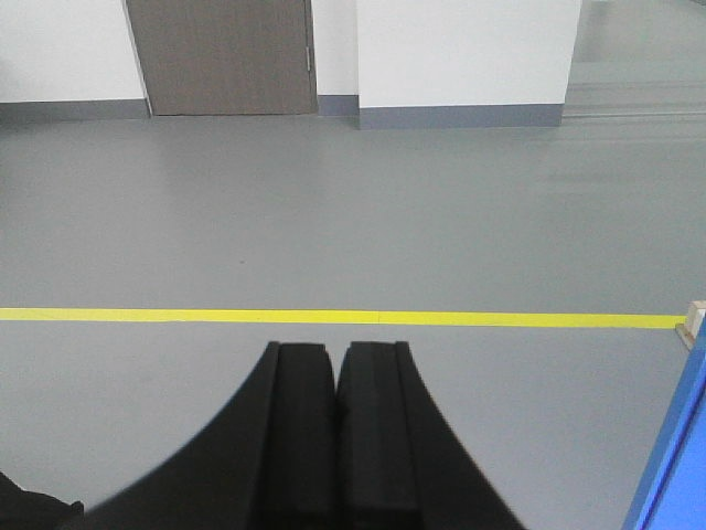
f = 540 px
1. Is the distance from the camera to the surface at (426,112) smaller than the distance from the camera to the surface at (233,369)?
No.
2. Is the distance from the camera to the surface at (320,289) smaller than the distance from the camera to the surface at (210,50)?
Yes.
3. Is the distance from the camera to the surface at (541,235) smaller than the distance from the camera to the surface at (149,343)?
No.
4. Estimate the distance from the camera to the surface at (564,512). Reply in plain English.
Approximately 1.01 metres.
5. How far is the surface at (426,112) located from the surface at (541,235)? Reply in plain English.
About 1.06 metres, straight-line.
